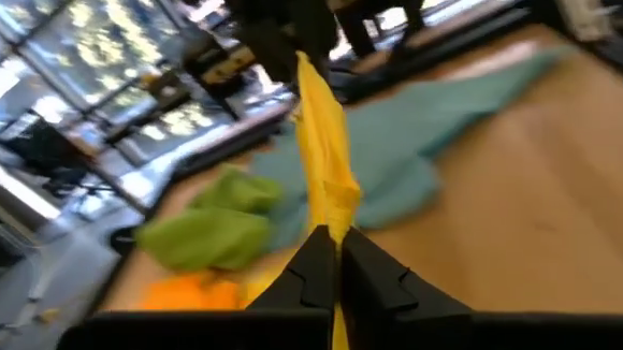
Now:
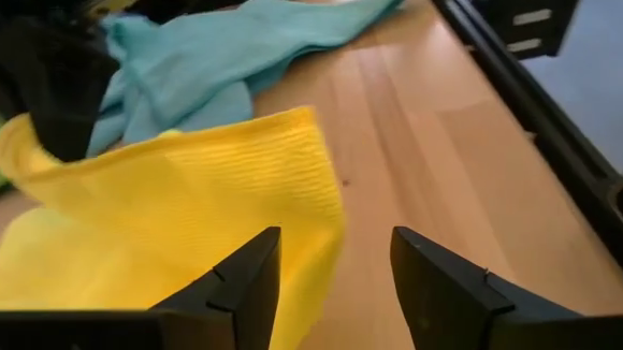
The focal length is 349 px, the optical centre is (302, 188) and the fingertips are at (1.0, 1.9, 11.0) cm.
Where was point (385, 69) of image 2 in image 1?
[550, 122]
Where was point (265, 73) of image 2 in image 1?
[439, 145]
